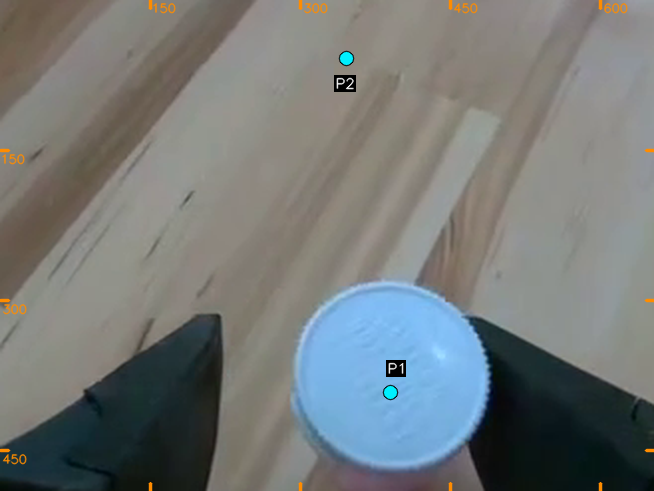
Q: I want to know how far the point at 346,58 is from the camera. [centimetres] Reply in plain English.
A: The depth of the point at 346,58 is 19.4 cm.
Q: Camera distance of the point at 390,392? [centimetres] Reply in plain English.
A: The point at 390,392 appears at a camera distance of 8.4 cm.
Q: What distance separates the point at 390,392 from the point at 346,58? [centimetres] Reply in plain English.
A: Going straight from the point at 390,392 to the point at 346,58 covers 13.3 cm.
